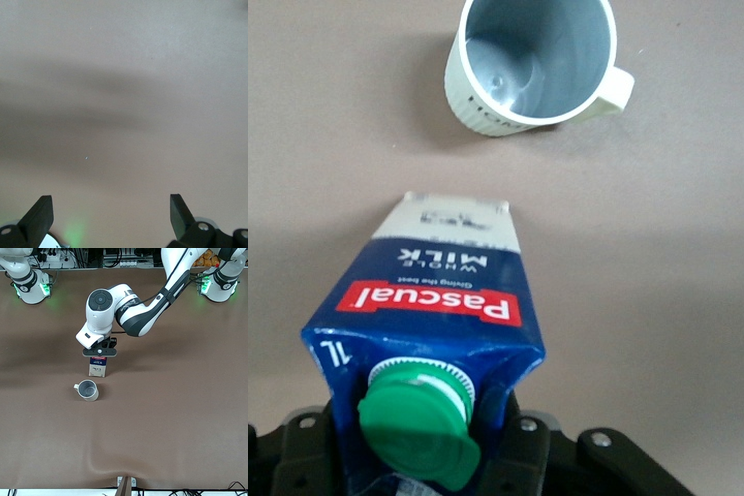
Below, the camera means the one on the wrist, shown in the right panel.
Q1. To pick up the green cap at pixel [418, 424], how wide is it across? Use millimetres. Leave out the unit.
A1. 29

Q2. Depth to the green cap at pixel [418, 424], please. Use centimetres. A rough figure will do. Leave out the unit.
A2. 10

